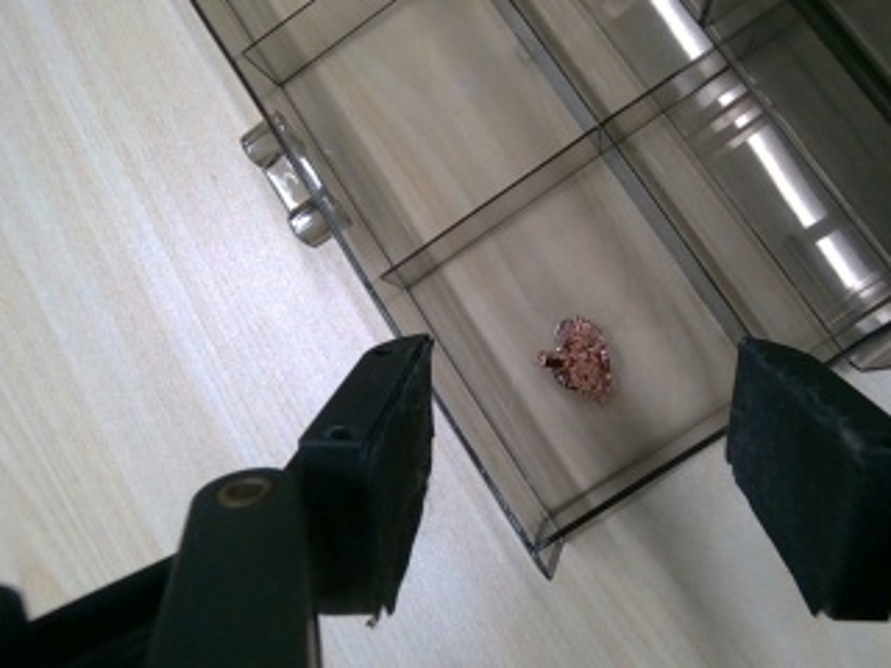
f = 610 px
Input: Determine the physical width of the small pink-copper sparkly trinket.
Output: about 1.7cm
